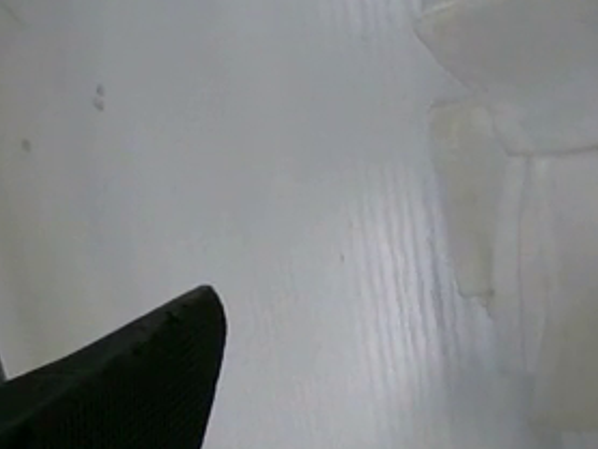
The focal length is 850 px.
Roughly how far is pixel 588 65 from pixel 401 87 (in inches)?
2.31

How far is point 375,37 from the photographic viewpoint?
0.251 meters

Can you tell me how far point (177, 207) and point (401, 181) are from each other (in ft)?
0.282

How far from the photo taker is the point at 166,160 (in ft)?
0.993

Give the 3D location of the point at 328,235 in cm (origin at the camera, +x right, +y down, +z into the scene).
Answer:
(1.0, 0.3, 28.2)

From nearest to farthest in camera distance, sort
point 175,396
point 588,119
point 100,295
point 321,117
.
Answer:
1. point 175,396
2. point 588,119
3. point 321,117
4. point 100,295

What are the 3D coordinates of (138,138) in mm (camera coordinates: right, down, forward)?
(-53, -30, 305)

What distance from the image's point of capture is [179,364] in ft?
0.437

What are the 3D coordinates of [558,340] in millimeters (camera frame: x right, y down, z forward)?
(79, 36, 250)

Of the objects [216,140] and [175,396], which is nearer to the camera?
[175,396]

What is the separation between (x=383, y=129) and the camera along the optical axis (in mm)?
259

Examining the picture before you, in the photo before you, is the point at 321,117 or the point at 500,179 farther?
the point at 321,117

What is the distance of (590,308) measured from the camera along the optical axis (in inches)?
9.48

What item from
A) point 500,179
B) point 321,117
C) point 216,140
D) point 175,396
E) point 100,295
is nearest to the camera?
point 175,396

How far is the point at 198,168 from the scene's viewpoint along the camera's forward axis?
0.975 ft

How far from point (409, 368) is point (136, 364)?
17.9 centimetres

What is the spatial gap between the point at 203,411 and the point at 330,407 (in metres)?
0.168

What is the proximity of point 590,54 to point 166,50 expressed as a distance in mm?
140

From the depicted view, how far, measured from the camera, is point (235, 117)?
0.283 metres

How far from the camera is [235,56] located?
0.276 meters

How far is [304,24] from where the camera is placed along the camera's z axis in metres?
0.260

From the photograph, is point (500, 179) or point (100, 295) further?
point (100, 295)

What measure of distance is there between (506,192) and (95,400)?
0.166 metres
